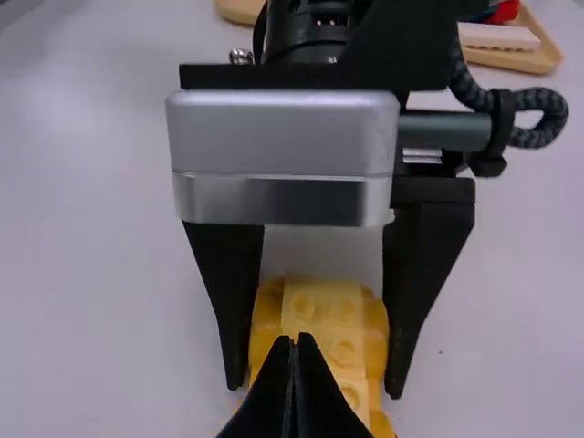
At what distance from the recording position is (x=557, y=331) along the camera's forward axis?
0.193 meters

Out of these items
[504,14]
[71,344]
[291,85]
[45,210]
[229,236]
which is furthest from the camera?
[504,14]

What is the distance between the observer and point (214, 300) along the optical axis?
0.134 meters

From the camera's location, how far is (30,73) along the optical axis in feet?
0.928

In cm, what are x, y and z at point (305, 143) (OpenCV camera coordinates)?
(0.3, -1.8, 8.0)

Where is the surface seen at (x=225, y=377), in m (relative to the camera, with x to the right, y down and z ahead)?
(-0.030, 0.069, 0.159)

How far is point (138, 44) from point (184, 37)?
4.4 centimetres

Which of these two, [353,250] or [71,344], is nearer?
[71,344]

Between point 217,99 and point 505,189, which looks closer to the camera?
point 217,99

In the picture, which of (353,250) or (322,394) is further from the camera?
(353,250)

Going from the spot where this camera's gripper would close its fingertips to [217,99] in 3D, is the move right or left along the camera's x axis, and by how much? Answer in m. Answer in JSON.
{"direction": "left", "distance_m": 0.018}

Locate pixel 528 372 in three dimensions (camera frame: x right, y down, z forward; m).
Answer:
(0.118, 0.075, 0.177)

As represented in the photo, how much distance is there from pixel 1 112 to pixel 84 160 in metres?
0.082

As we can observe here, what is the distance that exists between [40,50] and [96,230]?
21.4 centimetres

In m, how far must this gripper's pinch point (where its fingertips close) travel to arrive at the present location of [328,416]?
0.039

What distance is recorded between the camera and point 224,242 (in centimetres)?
12.6

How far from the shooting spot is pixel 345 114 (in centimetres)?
8.0

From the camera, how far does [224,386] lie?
0.156 meters

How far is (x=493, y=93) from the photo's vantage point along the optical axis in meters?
0.099

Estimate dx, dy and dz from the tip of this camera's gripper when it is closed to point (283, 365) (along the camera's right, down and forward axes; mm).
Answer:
(-3, -5, -21)

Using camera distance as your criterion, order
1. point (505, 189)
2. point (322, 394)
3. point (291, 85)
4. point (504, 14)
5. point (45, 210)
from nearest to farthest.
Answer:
point (322, 394) → point (291, 85) → point (45, 210) → point (505, 189) → point (504, 14)

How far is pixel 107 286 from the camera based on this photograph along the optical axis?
0.587 feet

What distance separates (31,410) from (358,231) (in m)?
0.179

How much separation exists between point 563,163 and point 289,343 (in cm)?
31.2

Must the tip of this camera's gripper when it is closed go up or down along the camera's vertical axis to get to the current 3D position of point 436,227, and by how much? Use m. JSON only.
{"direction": "up", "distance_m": 0.033}

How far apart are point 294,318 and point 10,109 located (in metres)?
0.262

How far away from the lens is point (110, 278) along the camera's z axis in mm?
182
